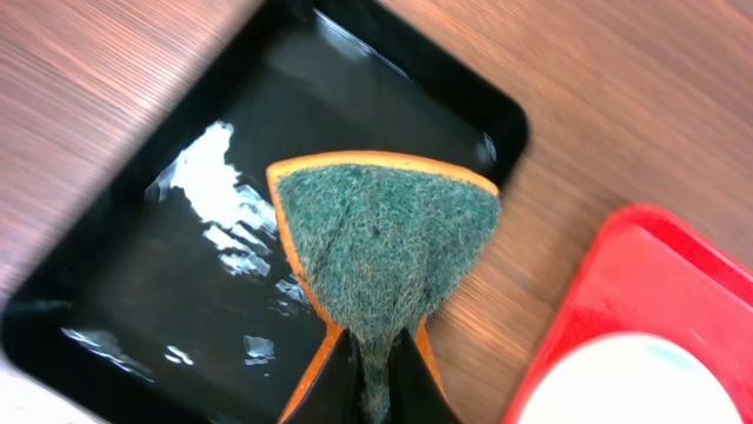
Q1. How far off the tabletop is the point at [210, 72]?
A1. Its height is 20 millimetres.

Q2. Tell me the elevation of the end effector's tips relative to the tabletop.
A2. The tips are 154 millimetres up.

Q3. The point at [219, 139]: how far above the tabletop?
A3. Its height is 0 millimetres.

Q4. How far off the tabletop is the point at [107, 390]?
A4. It's 18 millimetres up.

